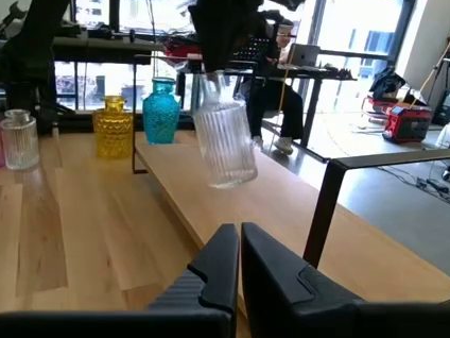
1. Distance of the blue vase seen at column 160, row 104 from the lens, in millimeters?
About 634 millimetres.
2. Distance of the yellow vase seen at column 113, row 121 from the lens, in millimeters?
About 589 millimetres.
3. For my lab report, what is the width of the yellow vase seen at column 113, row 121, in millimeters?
About 67 millimetres.
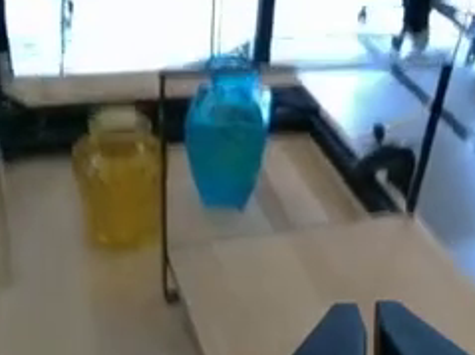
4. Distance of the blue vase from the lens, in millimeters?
About 529 millimetres.
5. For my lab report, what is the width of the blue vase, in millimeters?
About 68 millimetres.
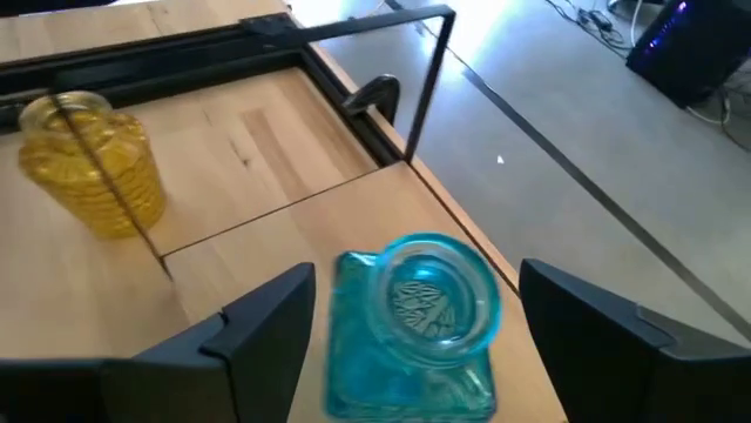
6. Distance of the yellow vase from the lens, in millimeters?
About 235 millimetres.
